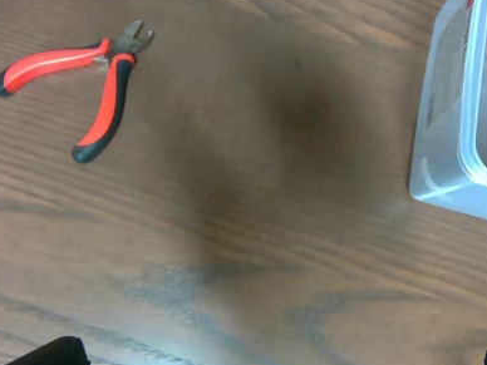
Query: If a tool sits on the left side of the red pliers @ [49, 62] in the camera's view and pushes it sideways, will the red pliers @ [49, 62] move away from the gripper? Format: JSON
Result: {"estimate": "no"}
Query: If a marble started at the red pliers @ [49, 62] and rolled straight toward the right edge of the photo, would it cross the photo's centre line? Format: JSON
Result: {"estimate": "yes"}
